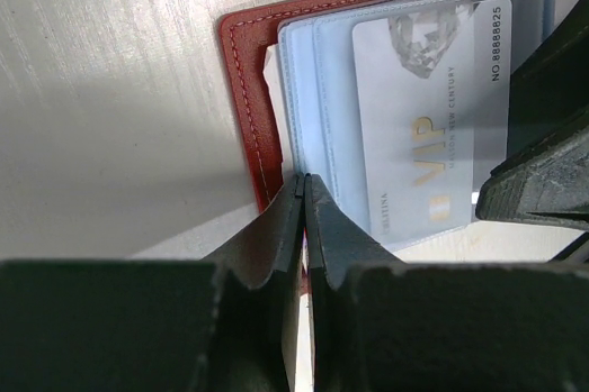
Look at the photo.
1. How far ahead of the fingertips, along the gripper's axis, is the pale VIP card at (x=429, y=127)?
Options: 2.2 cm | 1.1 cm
2.2 cm
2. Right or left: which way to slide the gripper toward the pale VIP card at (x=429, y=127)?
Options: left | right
right
